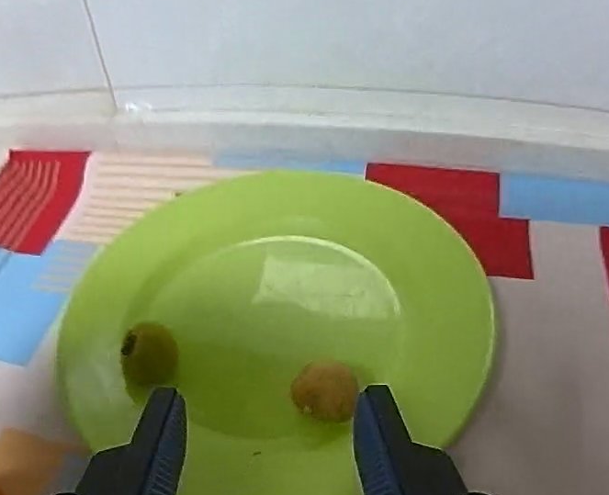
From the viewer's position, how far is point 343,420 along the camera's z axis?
0.769 ft

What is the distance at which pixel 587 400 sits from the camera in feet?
0.78

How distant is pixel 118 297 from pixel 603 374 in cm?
25.2

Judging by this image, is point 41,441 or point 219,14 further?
point 219,14

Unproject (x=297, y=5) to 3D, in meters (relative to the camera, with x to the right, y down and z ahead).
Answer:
(-0.003, -0.142, 0.312)

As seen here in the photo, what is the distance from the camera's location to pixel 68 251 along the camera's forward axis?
0.34 meters

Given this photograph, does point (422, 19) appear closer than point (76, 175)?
Yes

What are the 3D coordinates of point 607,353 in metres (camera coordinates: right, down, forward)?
(0.154, 0.053, 0.254)

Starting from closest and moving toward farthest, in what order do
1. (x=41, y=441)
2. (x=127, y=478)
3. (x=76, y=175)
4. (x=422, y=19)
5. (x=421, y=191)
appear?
(x=127, y=478)
(x=41, y=441)
(x=422, y=19)
(x=421, y=191)
(x=76, y=175)

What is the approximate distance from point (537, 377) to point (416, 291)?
75 mm

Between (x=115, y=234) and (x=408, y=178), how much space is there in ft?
0.62

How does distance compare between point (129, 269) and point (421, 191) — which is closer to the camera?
point (129, 269)

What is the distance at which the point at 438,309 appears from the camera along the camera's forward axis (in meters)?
0.27

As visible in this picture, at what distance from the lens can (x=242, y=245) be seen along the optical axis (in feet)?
1.06

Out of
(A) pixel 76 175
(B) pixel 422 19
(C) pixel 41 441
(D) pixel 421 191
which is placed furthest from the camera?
(A) pixel 76 175

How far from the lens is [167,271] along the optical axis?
0.31m

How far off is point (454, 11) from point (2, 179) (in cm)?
34.2

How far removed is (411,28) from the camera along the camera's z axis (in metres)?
0.31

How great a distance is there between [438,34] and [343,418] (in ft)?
0.71

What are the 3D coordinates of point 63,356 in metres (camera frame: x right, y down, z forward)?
(-0.117, 0.054, 0.256)

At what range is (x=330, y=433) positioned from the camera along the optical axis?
9.12 inches

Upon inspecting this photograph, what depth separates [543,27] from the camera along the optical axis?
0.29 meters

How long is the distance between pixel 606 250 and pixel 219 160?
0.25 m
